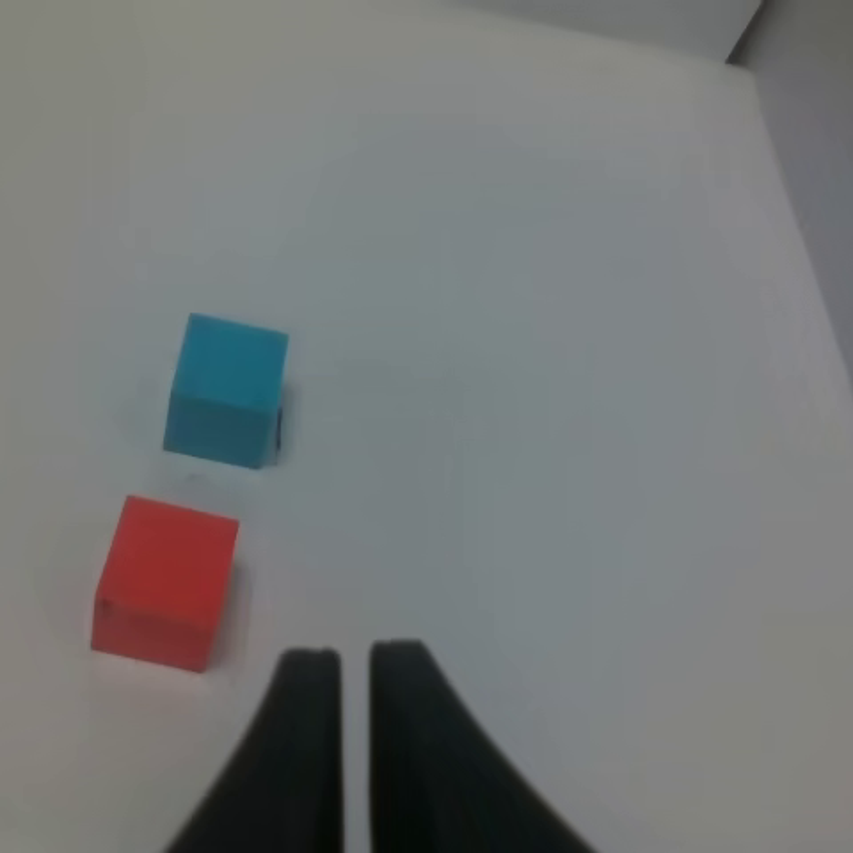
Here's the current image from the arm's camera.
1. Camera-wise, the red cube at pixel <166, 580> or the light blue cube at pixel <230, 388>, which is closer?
The red cube
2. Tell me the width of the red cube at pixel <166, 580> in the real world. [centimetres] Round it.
About 4 centimetres
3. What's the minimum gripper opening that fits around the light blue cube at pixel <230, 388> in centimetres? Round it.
About 4 centimetres
